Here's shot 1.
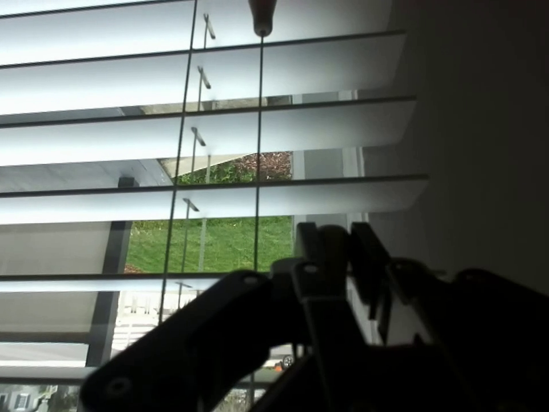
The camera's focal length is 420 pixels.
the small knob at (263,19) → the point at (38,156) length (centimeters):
15.0
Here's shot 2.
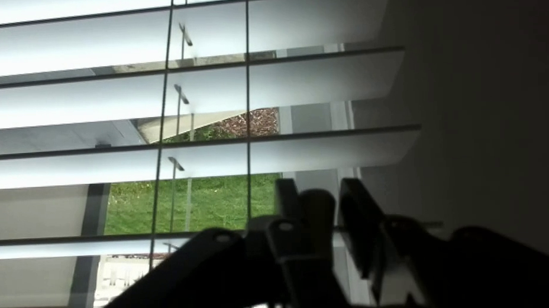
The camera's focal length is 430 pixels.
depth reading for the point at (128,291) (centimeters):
9.6
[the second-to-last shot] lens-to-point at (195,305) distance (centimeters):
10.8
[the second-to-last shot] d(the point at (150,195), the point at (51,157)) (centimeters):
8.2
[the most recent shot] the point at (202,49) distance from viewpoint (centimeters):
25.5
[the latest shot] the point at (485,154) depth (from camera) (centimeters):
26.9
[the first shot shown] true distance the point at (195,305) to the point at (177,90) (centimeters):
17.5
